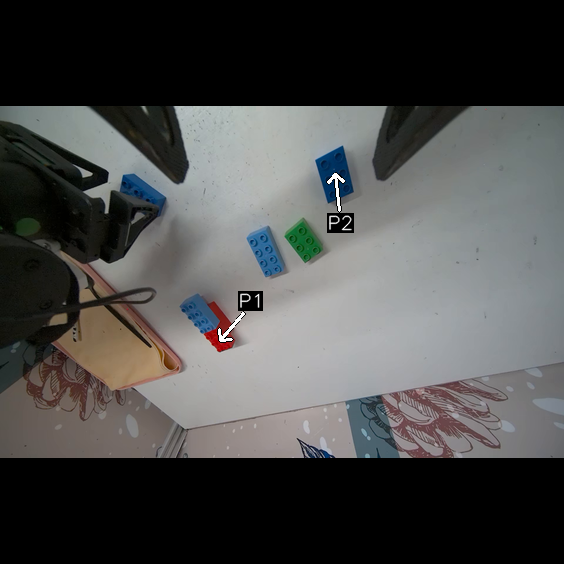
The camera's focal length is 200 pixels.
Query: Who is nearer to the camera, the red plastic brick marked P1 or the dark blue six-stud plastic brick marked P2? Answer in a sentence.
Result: The closer one is the dark blue six-stud plastic brick.
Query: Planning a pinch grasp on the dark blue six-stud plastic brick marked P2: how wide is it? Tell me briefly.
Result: 3.2 cm wide.
